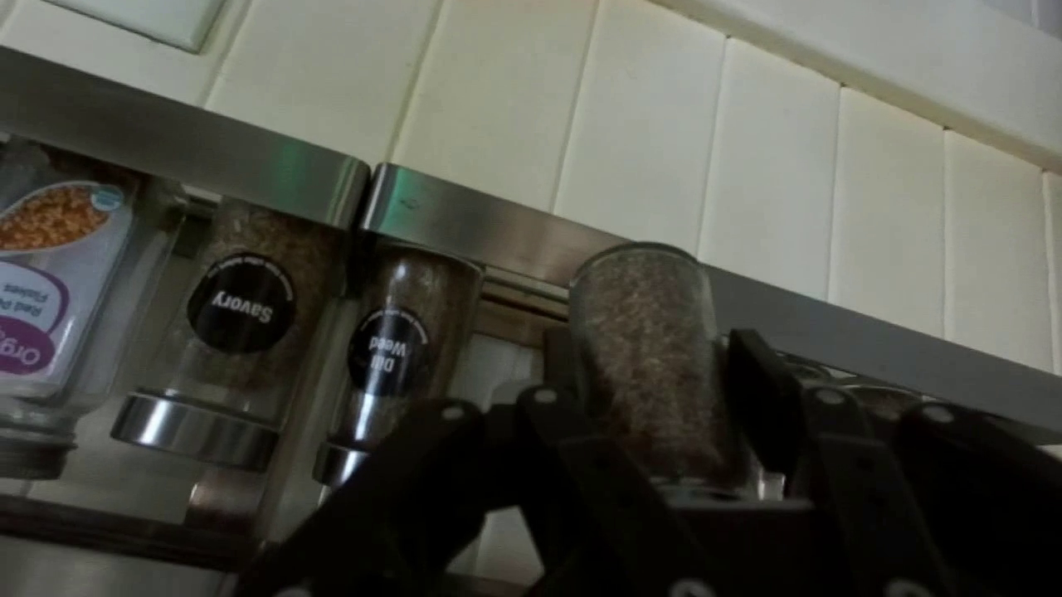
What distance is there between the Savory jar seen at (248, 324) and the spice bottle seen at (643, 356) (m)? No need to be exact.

Straight line: 0.12 m.

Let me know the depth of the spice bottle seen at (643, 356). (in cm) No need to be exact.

The spice bottle seen at (643, 356) sits about 15 cm away.

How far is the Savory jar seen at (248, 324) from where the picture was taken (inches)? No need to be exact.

Estimated at 7 in.

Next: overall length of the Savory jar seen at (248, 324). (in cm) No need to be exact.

Roughly 8 cm at its longest.

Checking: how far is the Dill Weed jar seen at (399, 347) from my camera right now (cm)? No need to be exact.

It's about 21 cm away.

